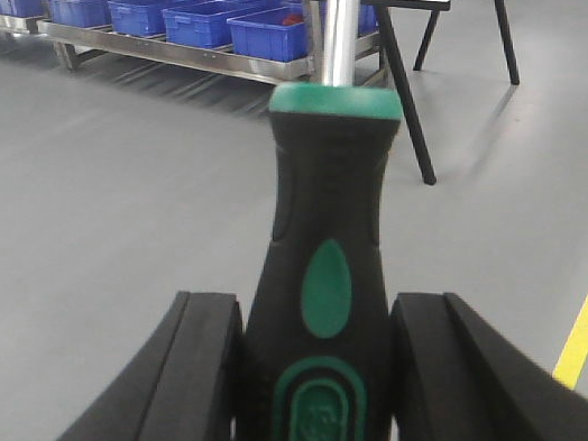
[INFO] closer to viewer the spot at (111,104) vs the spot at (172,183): The spot at (172,183).
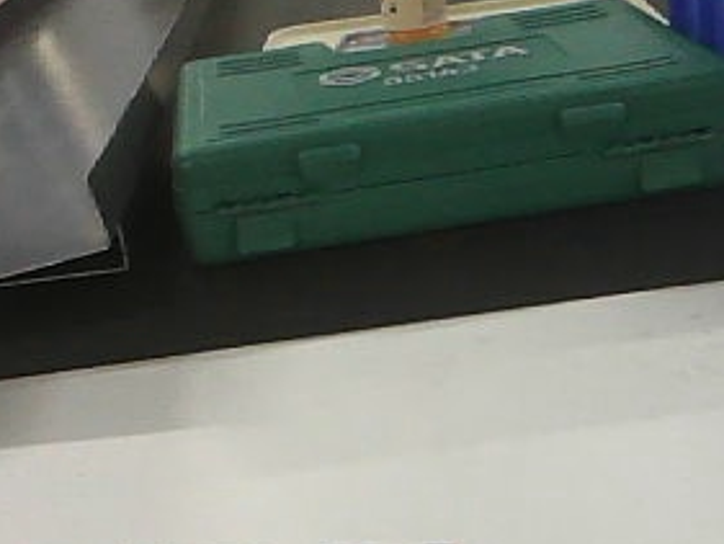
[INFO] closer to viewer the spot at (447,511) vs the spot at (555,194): The spot at (447,511).
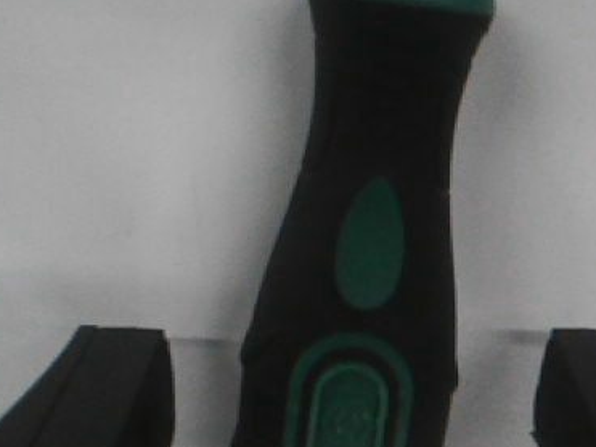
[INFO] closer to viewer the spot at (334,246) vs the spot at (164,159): The spot at (334,246).
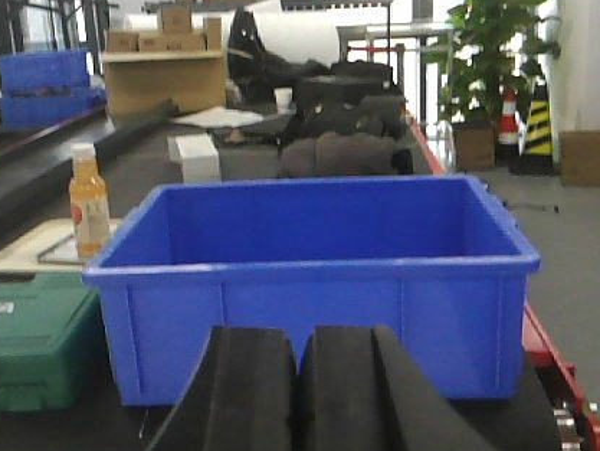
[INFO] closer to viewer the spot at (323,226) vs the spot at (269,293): The spot at (269,293).
